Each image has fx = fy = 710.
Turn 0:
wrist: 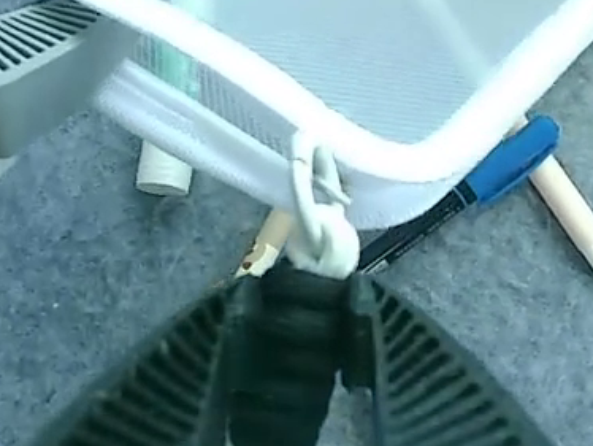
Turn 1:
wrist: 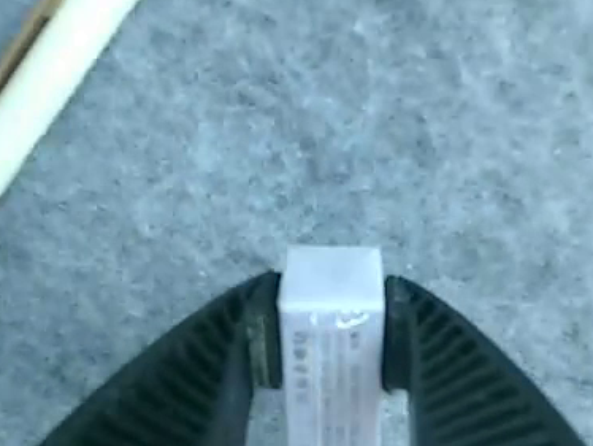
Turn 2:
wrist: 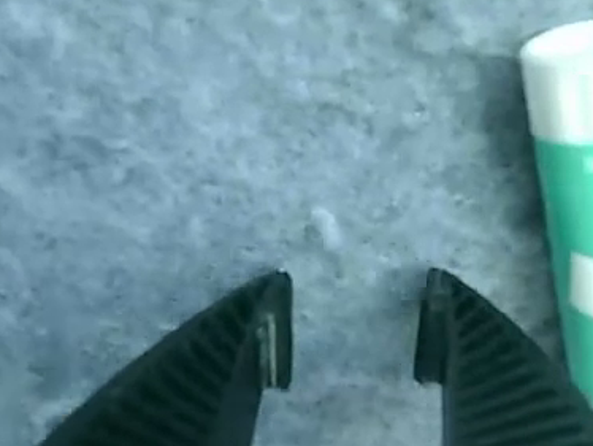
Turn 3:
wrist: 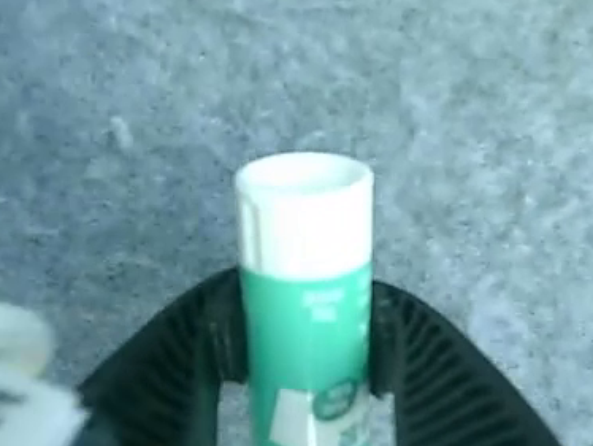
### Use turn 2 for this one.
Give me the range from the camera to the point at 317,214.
12.1 cm

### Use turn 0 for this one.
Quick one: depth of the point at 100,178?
28.7 cm

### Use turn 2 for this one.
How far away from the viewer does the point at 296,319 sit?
13.0 cm

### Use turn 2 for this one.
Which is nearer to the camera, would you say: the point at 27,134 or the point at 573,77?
The point at 573,77

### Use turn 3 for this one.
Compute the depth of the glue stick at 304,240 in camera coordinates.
10.8 cm

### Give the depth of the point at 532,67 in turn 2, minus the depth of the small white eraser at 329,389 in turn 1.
-2.7 cm

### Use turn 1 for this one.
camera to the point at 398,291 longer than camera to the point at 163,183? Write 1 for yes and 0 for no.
0

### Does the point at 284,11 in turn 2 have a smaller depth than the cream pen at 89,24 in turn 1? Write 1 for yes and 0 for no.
1

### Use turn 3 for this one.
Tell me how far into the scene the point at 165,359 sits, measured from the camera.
10.6 cm

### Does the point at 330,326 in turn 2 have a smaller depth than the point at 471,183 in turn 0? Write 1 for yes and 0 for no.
1

